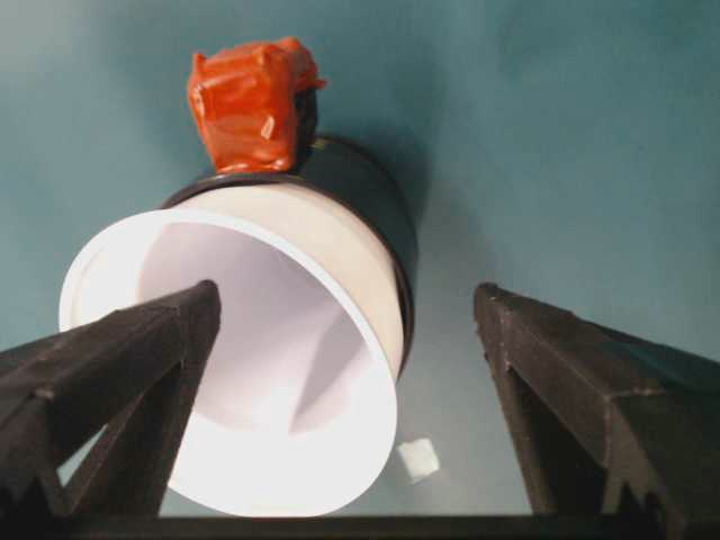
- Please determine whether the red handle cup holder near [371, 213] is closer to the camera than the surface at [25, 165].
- Yes.
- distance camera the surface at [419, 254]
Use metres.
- 0.229 m.
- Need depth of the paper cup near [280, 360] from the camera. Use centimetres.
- 20.6 cm.
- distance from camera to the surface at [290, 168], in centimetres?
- 16.0 cm.
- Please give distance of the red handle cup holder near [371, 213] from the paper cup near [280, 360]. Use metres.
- 0.058 m.
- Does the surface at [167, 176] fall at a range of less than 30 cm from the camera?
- Yes.
